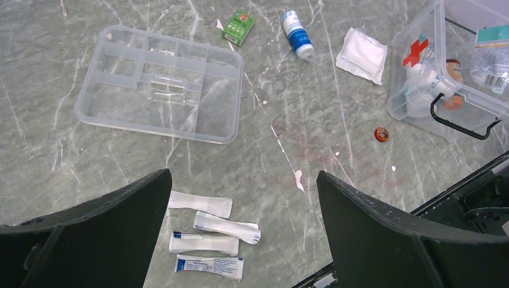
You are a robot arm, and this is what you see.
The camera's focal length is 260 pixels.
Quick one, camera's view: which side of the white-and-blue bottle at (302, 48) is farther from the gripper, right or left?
right

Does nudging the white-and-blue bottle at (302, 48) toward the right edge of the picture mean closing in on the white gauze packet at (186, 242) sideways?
no

